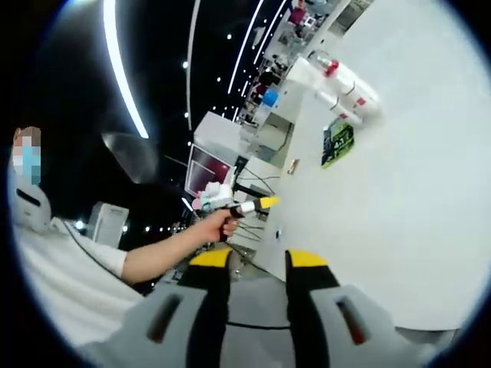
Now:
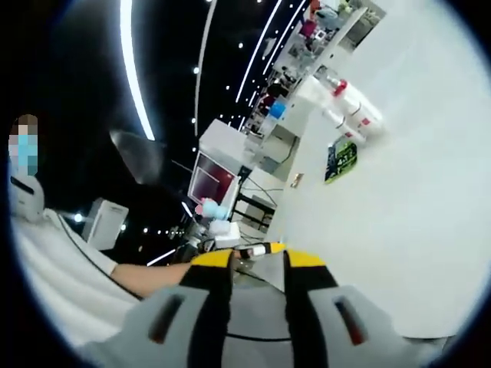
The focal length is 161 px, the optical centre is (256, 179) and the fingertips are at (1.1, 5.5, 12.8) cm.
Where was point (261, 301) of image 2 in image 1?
[263, 292]
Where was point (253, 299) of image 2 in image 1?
[255, 290]
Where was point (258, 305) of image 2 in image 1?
[260, 296]
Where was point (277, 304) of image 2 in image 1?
[279, 295]
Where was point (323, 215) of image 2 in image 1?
[321, 201]
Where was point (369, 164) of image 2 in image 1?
[366, 146]
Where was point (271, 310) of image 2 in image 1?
[274, 302]
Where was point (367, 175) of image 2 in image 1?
[364, 158]
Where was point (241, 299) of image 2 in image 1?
[243, 292]
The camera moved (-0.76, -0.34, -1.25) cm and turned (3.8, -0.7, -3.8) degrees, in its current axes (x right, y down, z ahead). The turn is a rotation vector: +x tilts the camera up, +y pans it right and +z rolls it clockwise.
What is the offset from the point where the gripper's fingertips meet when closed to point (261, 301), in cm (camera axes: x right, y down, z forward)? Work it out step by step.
Match in image 1: (263, 292)
Lens distortion: too large to triangulate
Depth: about 28.0 cm
Right of the camera: about 1.2 cm
Down from the camera: about 27.1 cm
Offset = (right, down, depth) - fingertips = (1.2, 27.1, 28.0) - (1.1, 5.5, 12.8) = (0.1, 21.6, 15.2) cm
If I closed now, would that point be between the fingertips? no
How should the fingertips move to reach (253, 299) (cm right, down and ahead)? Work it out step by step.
Match in image 1: (255, 290)
Lens distortion: too large to triangulate
Depth: about 28.8 cm
Right of the camera: about -0.7 cm
Down from the camera: about 27.0 cm
Offset = (right, down, depth) - fingertips = (-0.7, 27.0, 28.8) - (1.1, 5.5, 12.8) = (-1.8, 21.5, 16.0) cm
If I closed now, would that point be between the fingertips? no
